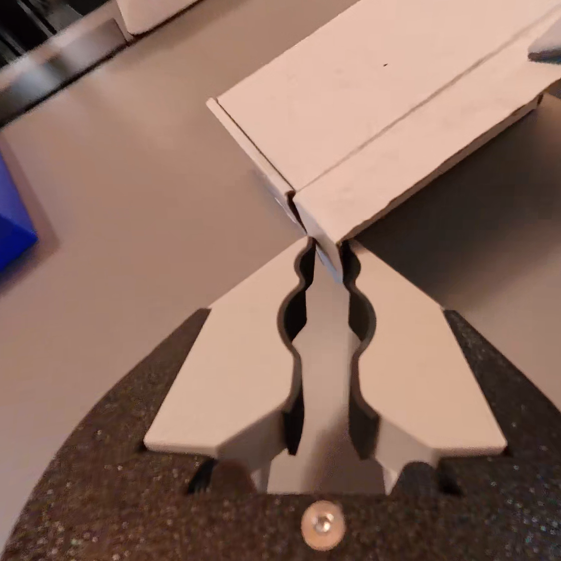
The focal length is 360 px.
**I want to know how far the point at x=263, y=120 is from the camera. Answer in centimeters. No need to be exact. Say it as you would aloud.**
nineteen centimetres

**Distance of the point at x=38, y=535 relative to the point at x=112, y=244? Answer in centimeters. No need to be exact. Say it as you would aloud.**
twenty-five centimetres

**So how far away from us is the point at x=453, y=529 in this picture? Answer in centimeters. No need to be exact. Say it as you would aloud.**
five centimetres

**Is it the point at x=112, y=244 or the point at x=325, y=486 that's farther from the camera?**
the point at x=112, y=244

**Identify whichever of the point at x=31, y=465 and the point at x=362, y=32 lies farther from the camera.**
the point at x=31, y=465

**Can you tell how far the point at x=38, y=535 is from the camera? Answer in centimeters. No need to be exact. Say it as you would aloud.**
six centimetres

**How far is the point at x=453, y=529 located from the point at x=325, y=486? Answer in centimeters. No need to be exact. Say it as you would aloud.**
eleven centimetres

**How far from the point at x=31, y=465 is the point at x=263, y=120? Answer in centimeters. No need to be exact. Say it as you would aloud.**
twenty-two centimetres

